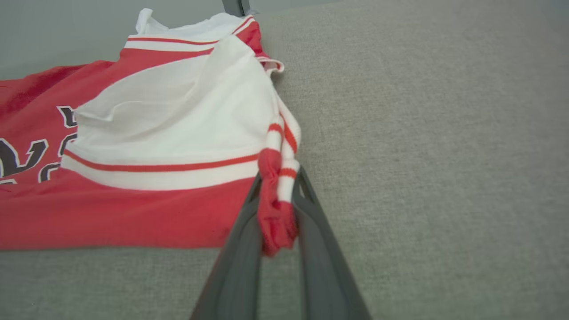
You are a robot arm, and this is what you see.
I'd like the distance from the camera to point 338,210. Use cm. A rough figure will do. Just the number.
13
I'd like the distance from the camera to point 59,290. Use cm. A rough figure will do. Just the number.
12
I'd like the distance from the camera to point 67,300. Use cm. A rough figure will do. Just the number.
12
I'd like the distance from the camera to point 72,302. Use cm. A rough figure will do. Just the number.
12
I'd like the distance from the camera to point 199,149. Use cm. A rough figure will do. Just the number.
14
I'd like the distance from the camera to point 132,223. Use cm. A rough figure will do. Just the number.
12
